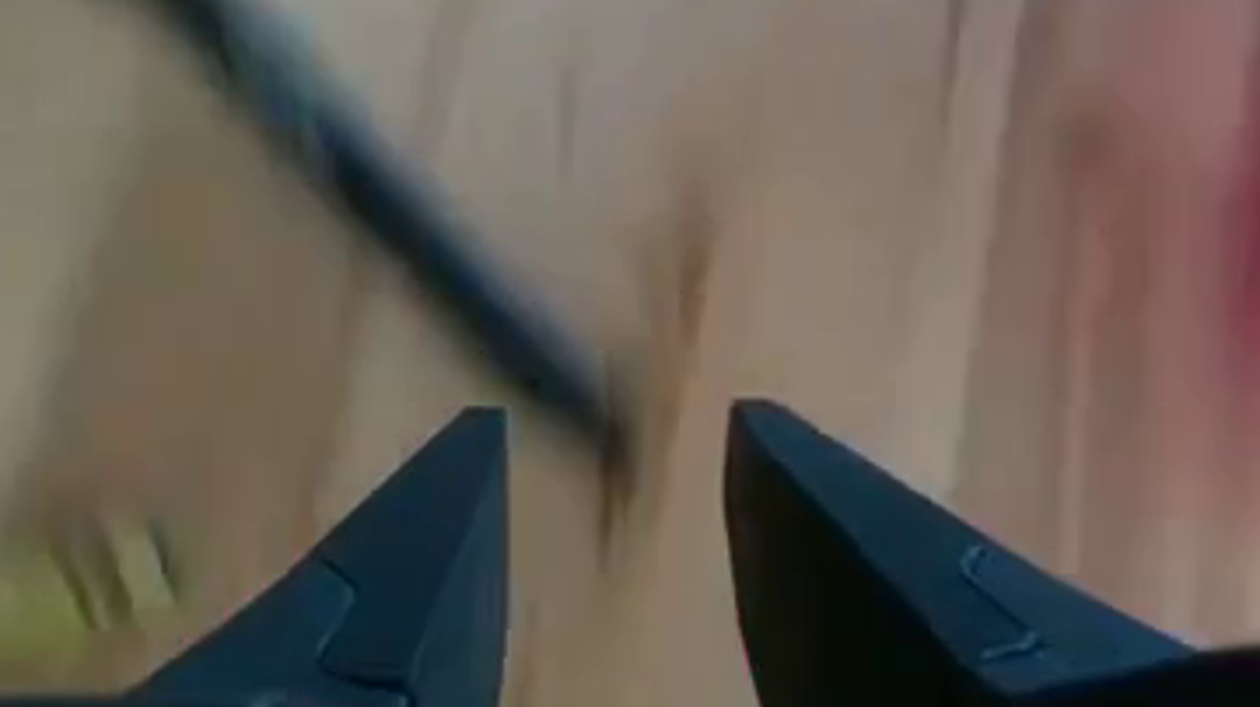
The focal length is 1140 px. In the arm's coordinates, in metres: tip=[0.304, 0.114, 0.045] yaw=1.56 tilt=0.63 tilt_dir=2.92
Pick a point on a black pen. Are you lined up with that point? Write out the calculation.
Black pen: pixel (281, 78)
Where the gripper would land if lowered straight down: (525, 482)
Offset right in the image: about -0.036 m
Offset up in the image: about 0.056 m
Image right, in the arm's axes = (cos(yaw), sin(yaw)) = (cos(1.56), sin(1.56)) = (0.011, 1.000)
Image up, in the arm's axes = (-sin(yaw), cos(yaw)) = (-1.000, 0.011)
Move = offset right * image right + offset up * image up = -0.036 * (0.011, 1.000) + 0.056 * (-1.000, 0.011) = (-0.056, -0.035) m
Target = tip + move = (0.304, 0.114) + (-0.056, -0.035) = (0.248, 0.079) m
Length of the move = sqrt((-0.056)^2 + (-0.035)^2) = 0.066 m
Lined up (within 0.02 m)? 0.066 >= 0.02, so no
